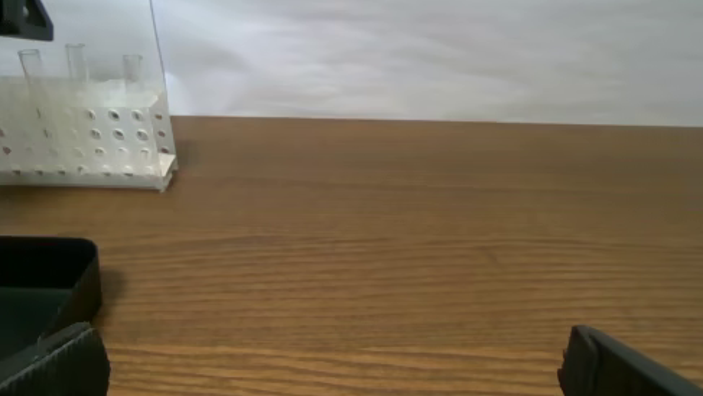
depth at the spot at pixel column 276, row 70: 58.7 centimeters
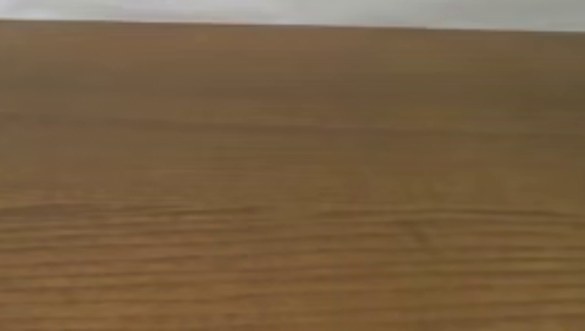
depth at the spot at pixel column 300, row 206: 41.7 centimeters
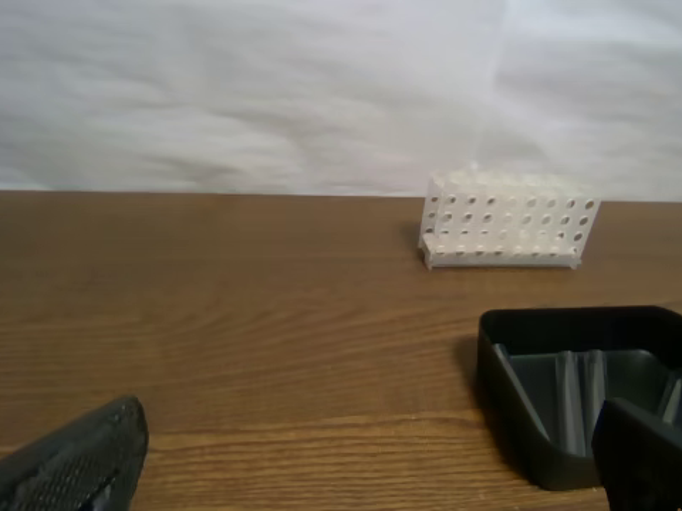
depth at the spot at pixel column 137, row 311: 40.7 centimeters
